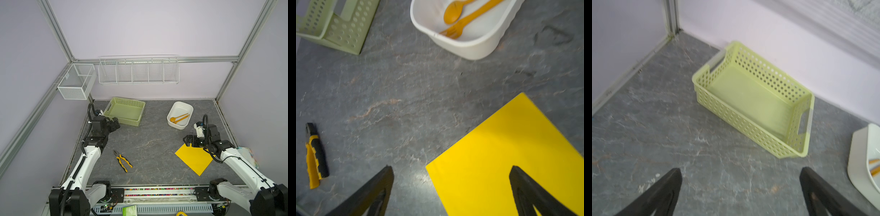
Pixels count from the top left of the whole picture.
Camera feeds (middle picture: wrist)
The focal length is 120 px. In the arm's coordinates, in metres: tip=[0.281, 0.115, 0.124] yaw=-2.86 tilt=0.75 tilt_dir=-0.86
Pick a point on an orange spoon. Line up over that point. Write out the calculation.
Orange spoon: pixel (453, 14)
Spot straight below the gripper: (474, 150)
Gap right in the image ≈ -0.029 m
Gap up in the image ≈ 0.239 m
Image right, in the arm's axes = (cos(yaw), sin(yaw)) = (cos(-2.86), sin(-2.86)) = (-0.961, -0.278)
Image up, in the arm's axes = (-sin(yaw), cos(yaw)) = (0.278, -0.961)
Move = gap right × image right + gap up × image up = -0.029 × (-0.961, -0.278) + 0.239 × (0.278, -0.961) = (0.094, -0.222) m
New position = tip + move = (0.281, 0.115) + (0.094, -0.222) = (0.375, -0.107) m
Length of the move = √(0.094² + (-0.222)²) = 0.241 m
Lined up already (within 0.02 m)? 0.241 ≥ 0.02, so no
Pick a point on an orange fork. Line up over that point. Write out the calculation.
Orange fork: pixel (463, 24)
Spot straight below the gripper: (474, 150)
Gap right in the image ≈ -0.009 m
Gap up in the image ≈ 0.216 m
Image right, in the arm's axes = (cos(yaw), sin(yaw)) = (cos(-2.86), sin(-2.86)) = (-0.961, -0.278)
Image up, in the arm's axes = (-sin(yaw), cos(yaw)) = (0.278, -0.961)
Move = gap right × image right + gap up × image up = -0.009 × (-0.961, -0.278) + 0.216 × (0.278, -0.961) = (0.069, -0.205) m
New position = tip + move = (0.281, 0.115) + (0.069, -0.205) = (0.350, -0.090) m
Length of the move = √(0.069² + (-0.205)²) = 0.216 m
Lined up already (within 0.02 m)? 0.216 ≥ 0.02, so no
